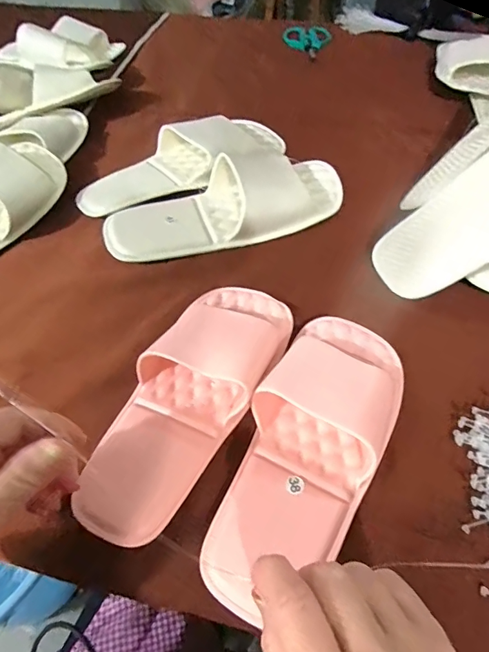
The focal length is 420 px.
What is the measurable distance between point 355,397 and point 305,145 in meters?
0.392

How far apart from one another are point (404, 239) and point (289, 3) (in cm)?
254.0

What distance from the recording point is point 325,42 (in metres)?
0.770

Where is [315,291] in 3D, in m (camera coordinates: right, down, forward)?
(0.072, -0.035, 0.430)

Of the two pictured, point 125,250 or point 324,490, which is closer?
point 324,490

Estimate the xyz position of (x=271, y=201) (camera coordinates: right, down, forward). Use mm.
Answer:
(29, -136, 463)

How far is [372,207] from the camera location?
1.608 feet

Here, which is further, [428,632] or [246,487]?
[246,487]

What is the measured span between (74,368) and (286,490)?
211 mm

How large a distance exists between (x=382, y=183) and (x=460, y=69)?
25.3 cm

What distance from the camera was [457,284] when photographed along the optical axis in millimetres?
404

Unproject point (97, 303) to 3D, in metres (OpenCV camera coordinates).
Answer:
(-0.143, -0.022, 0.413)

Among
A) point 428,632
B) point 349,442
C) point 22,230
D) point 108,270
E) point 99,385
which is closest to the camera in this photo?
point 428,632

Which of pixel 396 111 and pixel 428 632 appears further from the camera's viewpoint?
pixel 396 111

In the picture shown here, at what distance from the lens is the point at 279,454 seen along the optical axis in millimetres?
310

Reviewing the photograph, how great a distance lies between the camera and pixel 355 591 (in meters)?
0.180

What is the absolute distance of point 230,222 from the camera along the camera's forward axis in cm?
47.2

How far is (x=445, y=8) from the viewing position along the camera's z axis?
767 mm

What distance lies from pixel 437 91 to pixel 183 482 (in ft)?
2.189

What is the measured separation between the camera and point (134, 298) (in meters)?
0.420

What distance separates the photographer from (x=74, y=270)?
435 millimetres

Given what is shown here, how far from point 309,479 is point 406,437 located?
0.087 meters

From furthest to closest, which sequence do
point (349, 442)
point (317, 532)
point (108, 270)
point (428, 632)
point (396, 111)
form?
point (396, 111)
point (108, 270)
point (349, 442)
point (317, 532)
point (428, 632)
